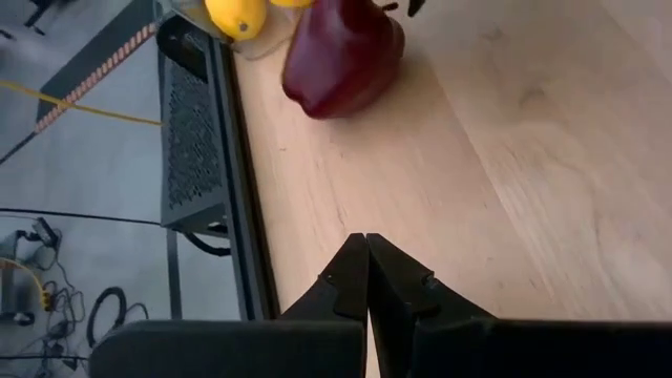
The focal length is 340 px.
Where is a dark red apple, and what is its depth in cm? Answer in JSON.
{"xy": [347, 48], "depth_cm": 20.1}
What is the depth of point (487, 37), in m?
0.217
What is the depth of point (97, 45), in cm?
251.2
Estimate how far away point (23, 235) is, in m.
2.170
